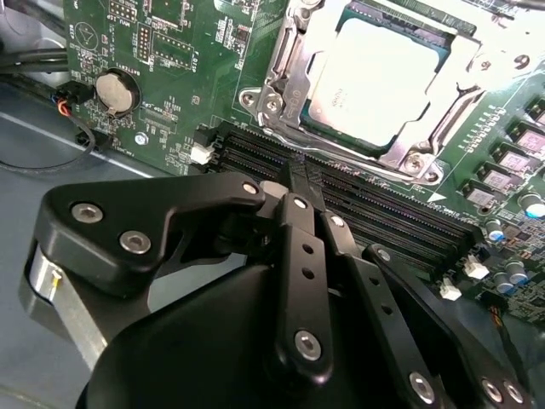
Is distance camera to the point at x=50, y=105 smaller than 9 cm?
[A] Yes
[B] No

B

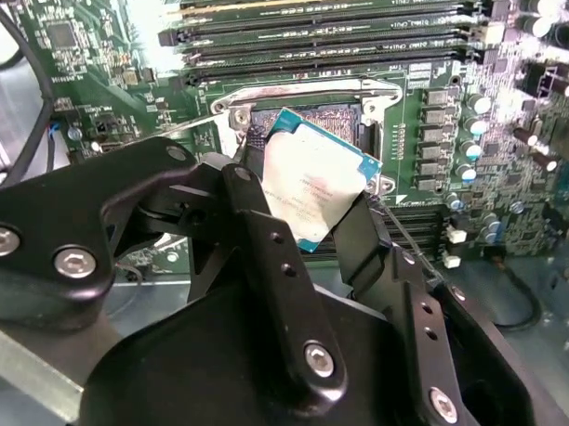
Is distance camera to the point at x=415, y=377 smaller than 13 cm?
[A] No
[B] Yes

B

